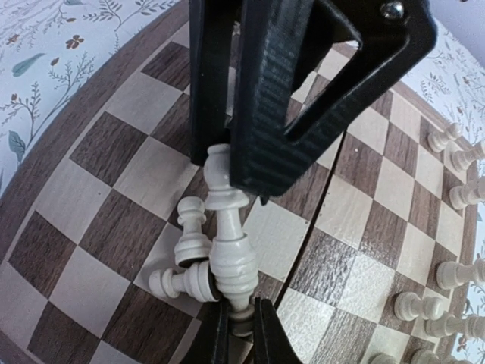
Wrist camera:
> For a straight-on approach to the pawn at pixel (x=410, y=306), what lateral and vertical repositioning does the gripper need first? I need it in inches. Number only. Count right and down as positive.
3.4, 0.7
